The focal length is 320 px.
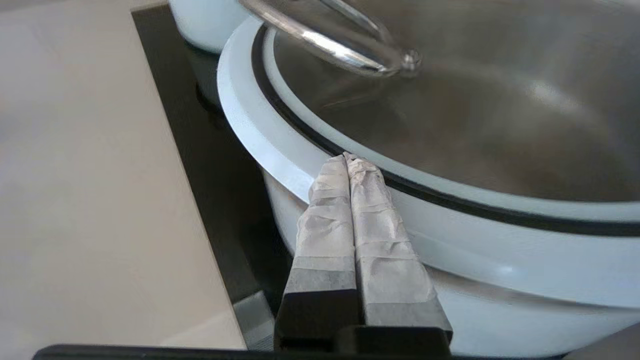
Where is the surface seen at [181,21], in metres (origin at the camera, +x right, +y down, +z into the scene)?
(-0.215, -0.246, 0.482)

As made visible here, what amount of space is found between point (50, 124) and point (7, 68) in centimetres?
26.1

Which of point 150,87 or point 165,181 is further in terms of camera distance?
point 150,87

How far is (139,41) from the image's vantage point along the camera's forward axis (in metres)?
0.551

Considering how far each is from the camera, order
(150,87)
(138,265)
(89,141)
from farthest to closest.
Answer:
1. (150,87)
2. (89,141)
3. (138,265)

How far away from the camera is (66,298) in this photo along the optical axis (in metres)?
0.244

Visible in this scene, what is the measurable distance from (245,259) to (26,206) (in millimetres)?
238

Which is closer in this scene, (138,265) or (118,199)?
(138,265)

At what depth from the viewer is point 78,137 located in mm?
377

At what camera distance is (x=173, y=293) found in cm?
24.1

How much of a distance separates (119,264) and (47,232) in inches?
3.52

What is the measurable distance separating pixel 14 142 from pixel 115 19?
16.07 inches

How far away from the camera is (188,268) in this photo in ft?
0.831

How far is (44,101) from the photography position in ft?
1.455

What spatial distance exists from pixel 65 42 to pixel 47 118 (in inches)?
11.33

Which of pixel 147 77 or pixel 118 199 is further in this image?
pixel 147 77

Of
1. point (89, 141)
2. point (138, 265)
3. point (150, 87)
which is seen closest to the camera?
point (138, 265)

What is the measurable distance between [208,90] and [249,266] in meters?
0.269

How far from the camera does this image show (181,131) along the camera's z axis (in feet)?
1.202

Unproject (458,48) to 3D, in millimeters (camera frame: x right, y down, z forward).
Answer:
(147, -142, 338)

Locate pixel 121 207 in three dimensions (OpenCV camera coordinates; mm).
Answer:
(-190, 25, 299)

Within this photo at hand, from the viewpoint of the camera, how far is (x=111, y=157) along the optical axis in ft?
1.141

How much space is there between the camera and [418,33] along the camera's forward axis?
1.111ft
